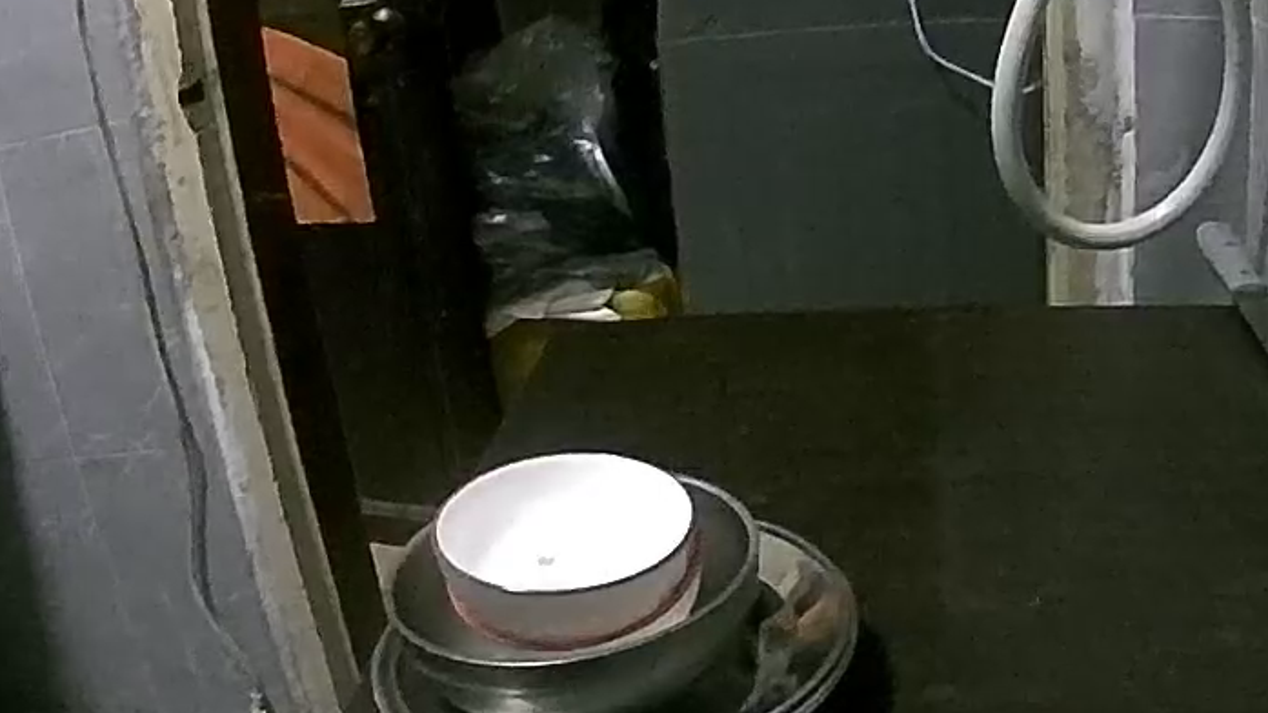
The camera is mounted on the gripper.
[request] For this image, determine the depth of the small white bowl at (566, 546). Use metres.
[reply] approx. 0.426 metres
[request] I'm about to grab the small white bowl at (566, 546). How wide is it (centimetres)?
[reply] approx. 8.2 centimetres
